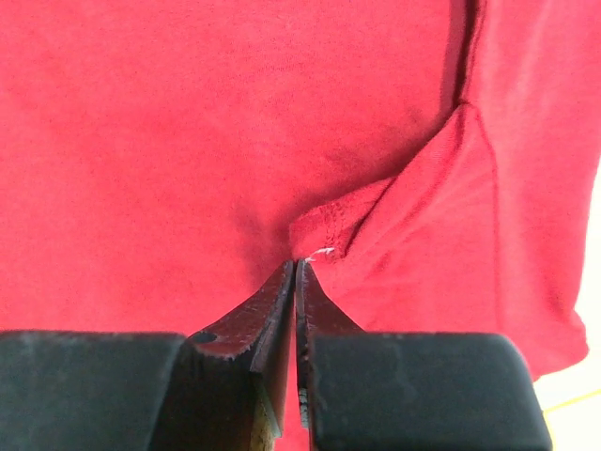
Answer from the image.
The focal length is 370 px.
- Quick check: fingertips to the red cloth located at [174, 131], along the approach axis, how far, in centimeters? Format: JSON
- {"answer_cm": 4.4}
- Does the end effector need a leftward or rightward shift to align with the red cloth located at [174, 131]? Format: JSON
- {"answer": "left"}
